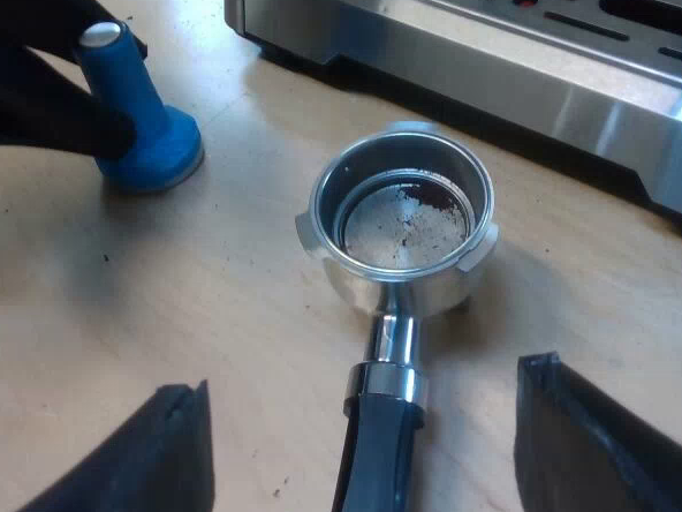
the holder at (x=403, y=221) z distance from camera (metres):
0.25
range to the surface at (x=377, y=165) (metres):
0.25
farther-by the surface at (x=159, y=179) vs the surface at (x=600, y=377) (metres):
0.08
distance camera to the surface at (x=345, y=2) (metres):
0.33
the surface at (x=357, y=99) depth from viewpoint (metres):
0.37
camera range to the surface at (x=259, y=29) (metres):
0.37
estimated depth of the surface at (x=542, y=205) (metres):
0.30
